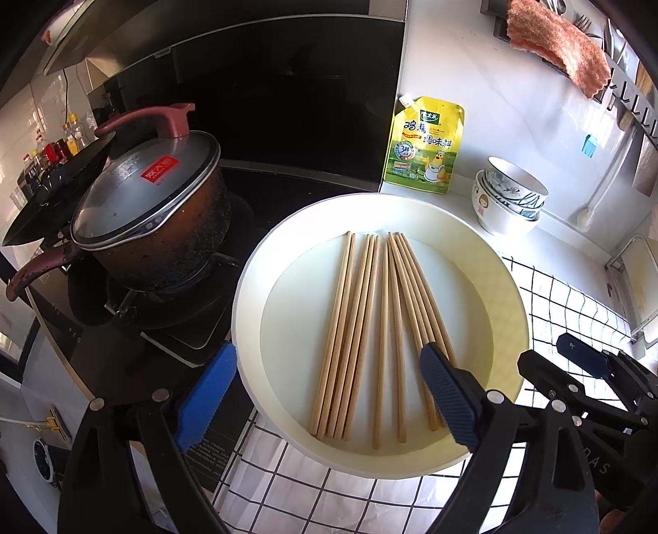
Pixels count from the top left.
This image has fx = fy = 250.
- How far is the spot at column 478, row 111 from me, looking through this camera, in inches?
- I'd estimate 11.9 inches.
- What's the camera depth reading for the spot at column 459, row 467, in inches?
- About 7.1 inches from the camera.
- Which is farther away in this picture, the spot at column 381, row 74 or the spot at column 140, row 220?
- The spot at column 381, row 74 is further away.
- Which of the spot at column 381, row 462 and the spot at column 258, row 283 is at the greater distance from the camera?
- The spot at column 258, row 283 is more distant.
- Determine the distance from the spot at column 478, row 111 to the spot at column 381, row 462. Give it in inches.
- They're about 19.5 inches apart.
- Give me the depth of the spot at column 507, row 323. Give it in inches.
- About 8.8 inches from the camera.
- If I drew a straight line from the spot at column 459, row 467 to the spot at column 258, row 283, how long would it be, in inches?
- It's about 11.4 inches.
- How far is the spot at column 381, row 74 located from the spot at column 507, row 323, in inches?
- It comes to 13.8 inches.
